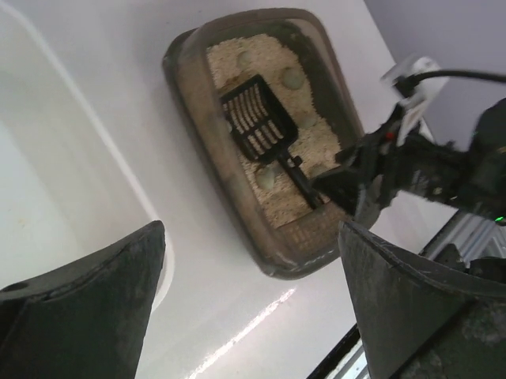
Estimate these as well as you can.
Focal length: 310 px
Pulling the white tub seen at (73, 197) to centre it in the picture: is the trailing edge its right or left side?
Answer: left
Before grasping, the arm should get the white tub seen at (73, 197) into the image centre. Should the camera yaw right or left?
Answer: left
